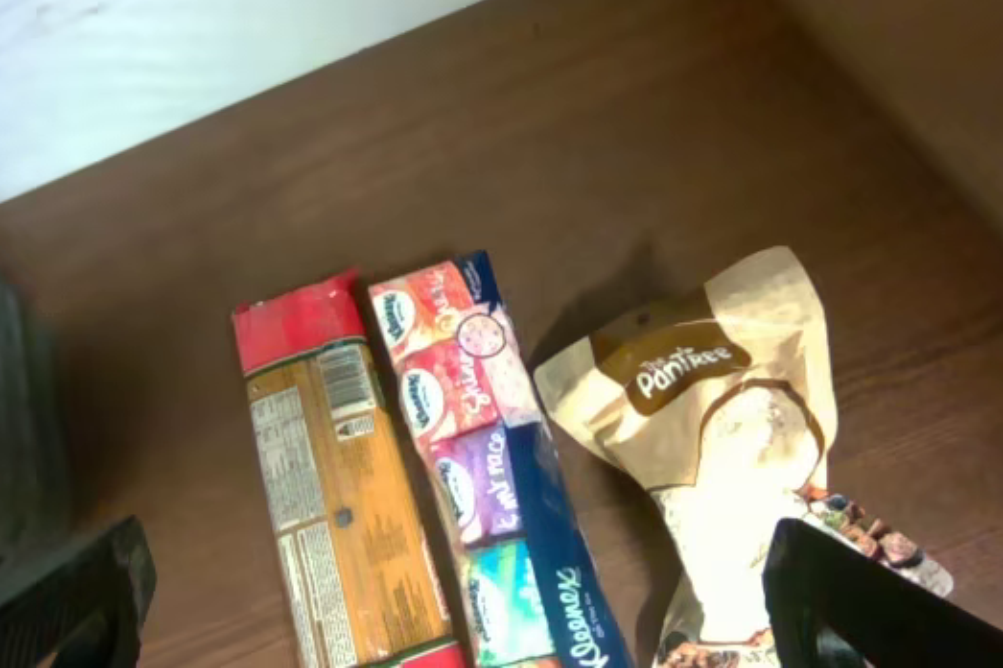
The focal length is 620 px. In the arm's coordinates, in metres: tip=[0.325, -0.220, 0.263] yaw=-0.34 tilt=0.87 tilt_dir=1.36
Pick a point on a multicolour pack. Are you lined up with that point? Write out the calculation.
Multicolour pack: pixel (545, 626)
Where the gripper would land, going straight down: (530, 590)
Error right in the picture ≈ 0.006 m
Error up in the picture ≈ -0.015 m
Picture right, in the arm's axes = (cos(yaw), sin(yaw)) = (cos(-0.34), sin(-0.34)) = (0.943, -0.333)
Picture up, in the arm's axes = (-sin(yaw), cos(yaw)) = (0.333, 0.943)
Move = error right · picture right + error up · picture up = 0.006 · (0.943, -0.333) + (-0.015) · (0.333, 0.943) = (0.001, -0.016) m
New position = tip + move = (0.325, -0.220) + (0.001, -0.016) = (0.326, -0.236) m
Length of the move = √(0.001² + (-0.016)²) = 0.016 m
Lined up (within 0.02 m)? 0.016 < 0.02, so yes
